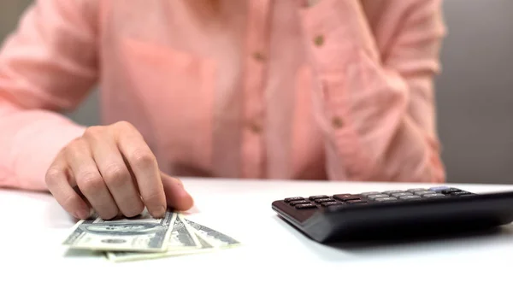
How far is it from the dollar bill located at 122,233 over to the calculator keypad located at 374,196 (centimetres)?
They're about 16.9 centimetres apart.
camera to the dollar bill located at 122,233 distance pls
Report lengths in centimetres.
That's 38.6 centimetres.
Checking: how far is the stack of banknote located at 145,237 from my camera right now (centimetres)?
It's about 38.2 centimetres away.
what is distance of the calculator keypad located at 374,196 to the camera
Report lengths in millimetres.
Close to 433 millimetres.
